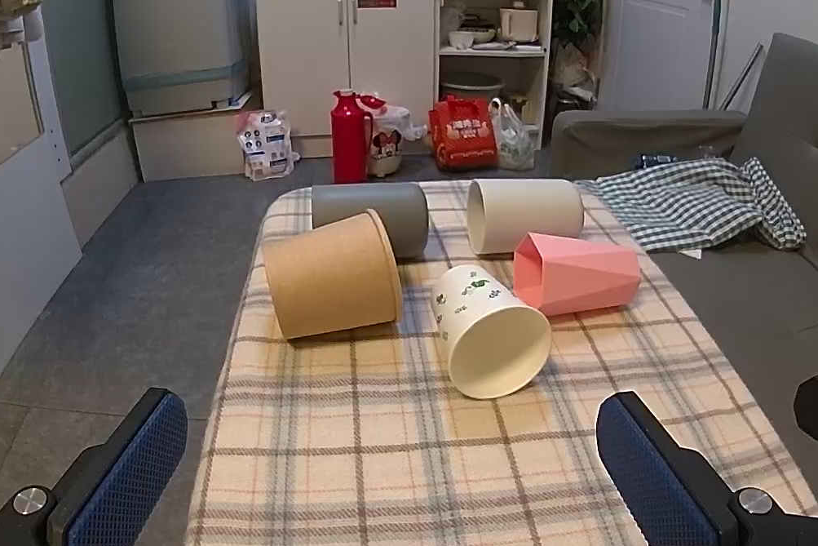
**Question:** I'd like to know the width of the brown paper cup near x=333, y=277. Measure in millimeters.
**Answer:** 89 millimeters

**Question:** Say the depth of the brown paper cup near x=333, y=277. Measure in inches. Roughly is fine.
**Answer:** 14 inches

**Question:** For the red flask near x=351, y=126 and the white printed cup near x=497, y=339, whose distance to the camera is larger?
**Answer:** the red flask

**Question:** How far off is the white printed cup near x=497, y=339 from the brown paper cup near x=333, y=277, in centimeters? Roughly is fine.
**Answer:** 12 centimeters

